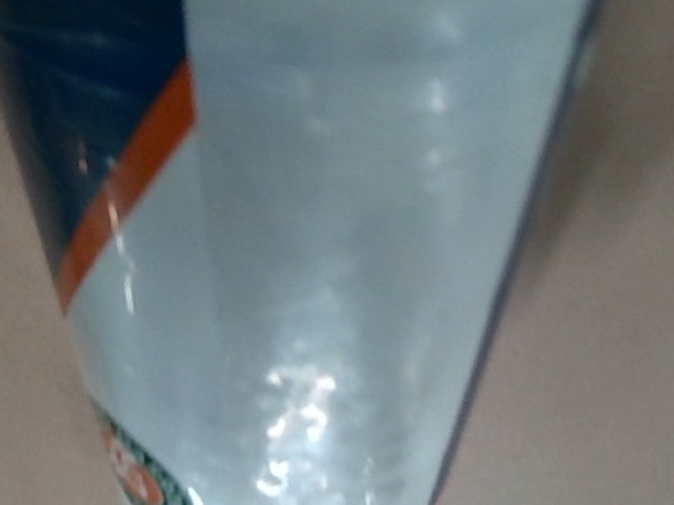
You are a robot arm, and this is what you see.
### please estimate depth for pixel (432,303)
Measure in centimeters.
The image puts pixel (432,303) at a depth of 9.2 cm.

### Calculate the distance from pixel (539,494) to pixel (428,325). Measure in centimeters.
The real-world distance between pixel (539,494) and pixel (428,325) is approximately 16.9 cm.

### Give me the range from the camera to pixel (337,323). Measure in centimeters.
Pixel (337,323) is at a depth of 8.7 cm.

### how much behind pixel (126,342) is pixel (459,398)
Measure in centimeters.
Pixel (459,398) sits deeper in the scene than pixel (126,342), by 9.6 cm.

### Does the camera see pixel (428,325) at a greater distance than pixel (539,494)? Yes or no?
No

